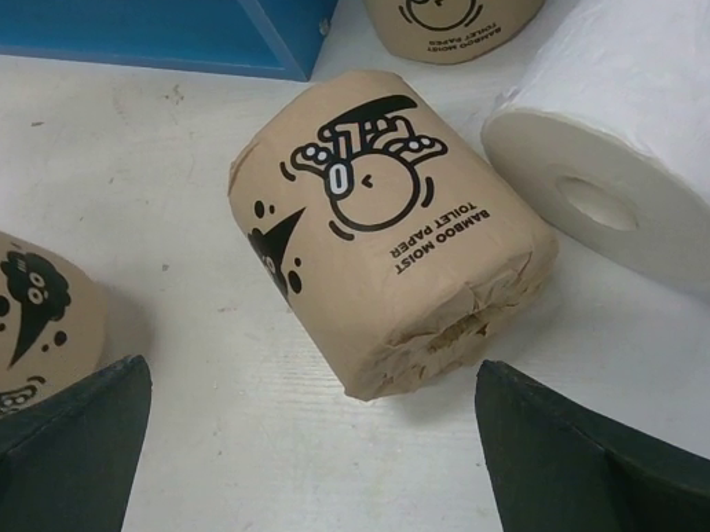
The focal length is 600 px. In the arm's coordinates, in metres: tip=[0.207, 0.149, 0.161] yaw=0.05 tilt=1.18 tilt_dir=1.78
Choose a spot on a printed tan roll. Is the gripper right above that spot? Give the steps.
Printed tan roll: at (402, 244)
Where the gripper would land: (433, 418)
Error right in the image ≈ 0.011 m (as if seen from straight overhead; perspective puts the point's pixel left of the landing spot)
Error up in the image ≈ 0.055 m
Image right, in the arm's axes = (cos(yaw), sin(yaw)) = (cos(0.05), sin(0.05)) = (0.999, 0.050)
Image up, in the arm's axes = (-sin(yaw), cos(yaw)) = (-0.050, 0.999)
Move = error right × image right + error up × image up = 0.011 × (0.999, 0.050) + 0.055 × (-0.050, 0.999) = (0.008, 0.055) m
Target = tip + move = (0.207, 0.149) + (0.008, 0.055) = (0.215, 0.204) m
Distance to move = √(0.008² + 0.055²) = 0.056 m
Lined up (within 0.02 m)? 0.056 ≥ 0.02, so no
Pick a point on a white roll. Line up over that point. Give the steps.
White roll: at (661, 132)
Where the gripper would land: (433, 418)
Error right in the image ≈ 0.097 m
Error up in the image ≈ 0.078 m
Image right, in the arm's axes = (cos(yaw), sin(yaw)) = (cos(0.05), sin(0.05)) = (0.999, 0.050)
Image up, in the arm's axes = (-sin(yaw), cos(yaw)) = (-0.050, 0.999)
Move = error right × image right + error up × image up = 0.097 × (0.999, 0.050) + 0.078 × (-0.050, 0.999) = (0.093, 0.083) m
Target = tip + move = (0.207, 0.149) + (0.093, 0.083) = (0.300, 0.232) m
Distance to move = √(0.093² + 0.083²) = 0.125 m
Lined up before the move (within 0.02 m)? 0.125 ≥ 0.02, so no
